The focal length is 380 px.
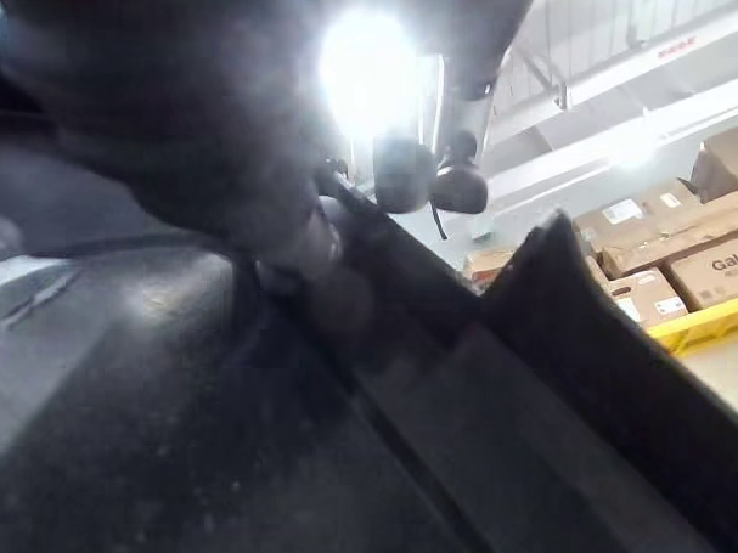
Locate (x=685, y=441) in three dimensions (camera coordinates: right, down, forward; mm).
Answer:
(82, 43, 100)

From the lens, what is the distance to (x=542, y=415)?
0.126m

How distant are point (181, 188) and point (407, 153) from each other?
95mm

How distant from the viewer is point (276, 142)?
73 millimetres

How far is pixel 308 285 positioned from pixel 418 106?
8.3 cm

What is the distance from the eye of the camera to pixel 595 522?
10.8 cm

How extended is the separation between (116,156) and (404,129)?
0.100 metres

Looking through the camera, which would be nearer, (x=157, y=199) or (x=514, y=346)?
(x=157, y=199)

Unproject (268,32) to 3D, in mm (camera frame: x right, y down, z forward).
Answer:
(-16, -38, 62)

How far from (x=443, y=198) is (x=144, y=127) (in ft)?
0.451

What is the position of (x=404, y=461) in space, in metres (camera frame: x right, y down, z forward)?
(0.012, 0.063, 0.129)

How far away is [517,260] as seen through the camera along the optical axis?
0.393 ft

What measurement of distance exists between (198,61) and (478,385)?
4.86 inches

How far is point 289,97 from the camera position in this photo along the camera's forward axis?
0.069 metres

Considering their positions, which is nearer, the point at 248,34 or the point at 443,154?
the point at 248,34

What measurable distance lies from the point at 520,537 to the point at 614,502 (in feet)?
0.093

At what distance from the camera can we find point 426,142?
0.474 ft

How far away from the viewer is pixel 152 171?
6.9 centimetres

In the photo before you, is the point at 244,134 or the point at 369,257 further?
the point at 369,257

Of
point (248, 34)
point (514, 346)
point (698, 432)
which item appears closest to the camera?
point (248, 34)

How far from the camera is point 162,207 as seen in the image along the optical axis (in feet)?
0.261

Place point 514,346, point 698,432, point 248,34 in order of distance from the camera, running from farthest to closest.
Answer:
point 514,346 > point 698,432 > point 248,34

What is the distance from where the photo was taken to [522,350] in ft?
0.432
